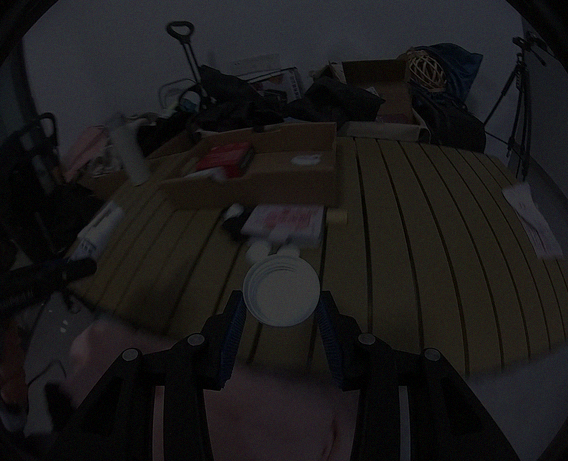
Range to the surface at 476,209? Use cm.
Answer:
29.6 cm
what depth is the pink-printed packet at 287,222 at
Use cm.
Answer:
31.1 cm
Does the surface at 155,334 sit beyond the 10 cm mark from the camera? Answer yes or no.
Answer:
yes
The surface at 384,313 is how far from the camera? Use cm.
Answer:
21.7 cm
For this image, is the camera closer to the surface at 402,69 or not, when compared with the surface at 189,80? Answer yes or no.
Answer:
yes
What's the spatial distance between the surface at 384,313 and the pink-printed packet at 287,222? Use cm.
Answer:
17.2 cm
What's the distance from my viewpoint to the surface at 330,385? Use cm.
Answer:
17.5 cm
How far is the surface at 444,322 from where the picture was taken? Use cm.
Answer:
19.1 cm
